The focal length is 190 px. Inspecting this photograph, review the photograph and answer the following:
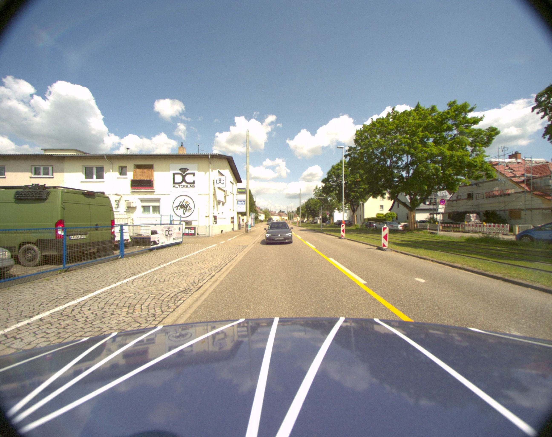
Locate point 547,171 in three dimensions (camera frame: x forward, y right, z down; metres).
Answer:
(22.70, 31.67, -5.74)

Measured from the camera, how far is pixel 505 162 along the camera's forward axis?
2719 cm

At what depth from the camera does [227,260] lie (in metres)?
8.01

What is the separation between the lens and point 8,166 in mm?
17310

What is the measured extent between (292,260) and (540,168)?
36.5 metres

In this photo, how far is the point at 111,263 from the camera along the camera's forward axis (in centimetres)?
734

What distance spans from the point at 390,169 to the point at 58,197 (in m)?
28.4

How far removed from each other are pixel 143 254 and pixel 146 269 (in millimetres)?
3437

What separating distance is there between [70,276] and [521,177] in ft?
132

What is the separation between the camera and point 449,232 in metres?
25.8

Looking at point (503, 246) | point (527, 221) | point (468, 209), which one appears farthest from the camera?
point (468, 209)

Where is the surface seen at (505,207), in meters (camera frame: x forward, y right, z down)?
(24.78, 29.26, -1.65)

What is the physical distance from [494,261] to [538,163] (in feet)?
115

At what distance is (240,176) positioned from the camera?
27.1 m

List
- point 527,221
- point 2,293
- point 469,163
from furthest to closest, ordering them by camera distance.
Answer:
1. point 527,221
2. point 469,163
3. point 2,293

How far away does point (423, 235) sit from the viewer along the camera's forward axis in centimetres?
1837

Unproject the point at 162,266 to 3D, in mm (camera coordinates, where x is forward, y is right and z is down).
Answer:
(6997, -4139, 1651)

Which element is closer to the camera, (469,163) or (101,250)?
(101,250)

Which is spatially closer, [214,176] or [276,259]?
[276,259]

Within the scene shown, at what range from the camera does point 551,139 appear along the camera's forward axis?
9.92 meters

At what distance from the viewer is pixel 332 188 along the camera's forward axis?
37.6m

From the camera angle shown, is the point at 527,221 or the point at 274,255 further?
the point at 527,221

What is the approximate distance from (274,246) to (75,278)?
9.00 meters
